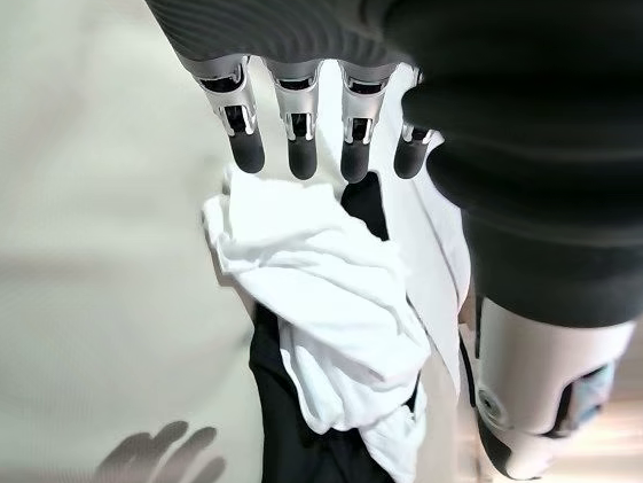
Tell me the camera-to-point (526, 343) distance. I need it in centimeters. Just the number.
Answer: 6.6
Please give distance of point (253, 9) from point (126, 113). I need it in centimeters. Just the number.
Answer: 25.2
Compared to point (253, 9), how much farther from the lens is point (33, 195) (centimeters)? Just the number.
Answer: 16.1
